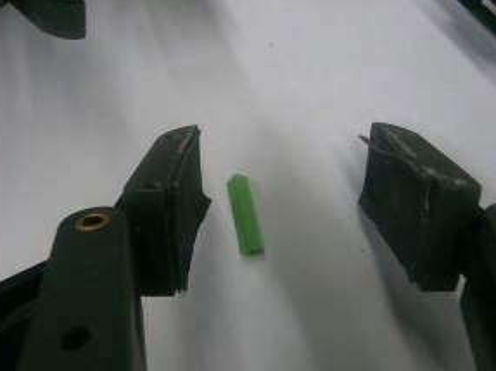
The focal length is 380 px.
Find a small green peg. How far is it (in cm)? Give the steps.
Position in the image: (248, 214)
Edge pixels: (236, 174), (253, 254)
Size in the image = sqrt((253 - 236)^2 + (254 - 174)^2) = 82 px
Actual size: about 2.5 cm
Distance = focal length * actual size / size in the image = 380 * 2.5 / 82 = 11.6 cm
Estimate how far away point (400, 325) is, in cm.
8.9
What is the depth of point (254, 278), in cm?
10.5
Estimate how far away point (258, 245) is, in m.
0.104
